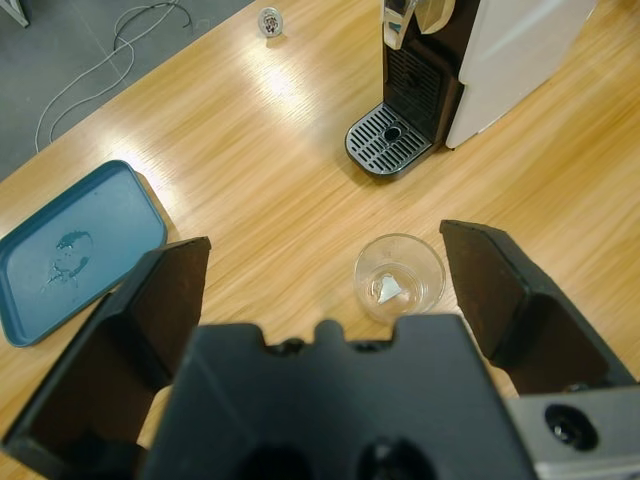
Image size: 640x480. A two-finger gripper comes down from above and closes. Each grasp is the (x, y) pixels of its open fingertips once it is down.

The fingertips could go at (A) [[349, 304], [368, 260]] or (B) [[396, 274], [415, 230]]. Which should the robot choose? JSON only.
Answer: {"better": "B", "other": "finger_hits_object"}

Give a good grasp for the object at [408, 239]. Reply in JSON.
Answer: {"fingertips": [[357, 242], [452, 271]]}

